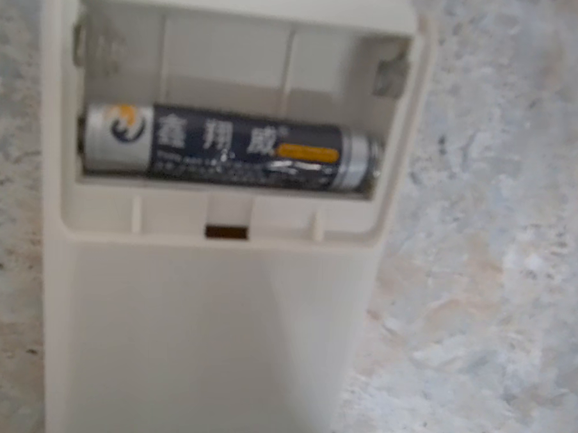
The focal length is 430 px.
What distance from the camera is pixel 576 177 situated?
0.109 metres

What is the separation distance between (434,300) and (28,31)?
0.312ft

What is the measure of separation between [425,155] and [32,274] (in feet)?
0.257

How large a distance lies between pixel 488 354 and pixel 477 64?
0.203ft

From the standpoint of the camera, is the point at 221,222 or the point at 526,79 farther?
the point at 526,79

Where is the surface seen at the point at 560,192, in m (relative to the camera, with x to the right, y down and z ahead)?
(0.053, -0.004, 0.109)

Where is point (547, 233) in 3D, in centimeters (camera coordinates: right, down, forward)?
(5.2, 0.4, 11.1)

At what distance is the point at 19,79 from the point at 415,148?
73mm

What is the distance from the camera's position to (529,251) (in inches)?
4.35

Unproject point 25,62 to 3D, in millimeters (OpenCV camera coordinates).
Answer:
(-42, -24, 62)

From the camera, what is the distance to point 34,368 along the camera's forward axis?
2.93 inches

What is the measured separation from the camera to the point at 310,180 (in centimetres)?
7.0

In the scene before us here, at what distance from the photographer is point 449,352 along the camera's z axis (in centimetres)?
11.2

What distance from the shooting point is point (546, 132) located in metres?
0.103

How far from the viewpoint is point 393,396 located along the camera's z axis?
11.0 centimetres

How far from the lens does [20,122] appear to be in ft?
0.208

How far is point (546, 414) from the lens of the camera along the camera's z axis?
129 millimetres

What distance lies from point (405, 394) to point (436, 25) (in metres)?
0.074
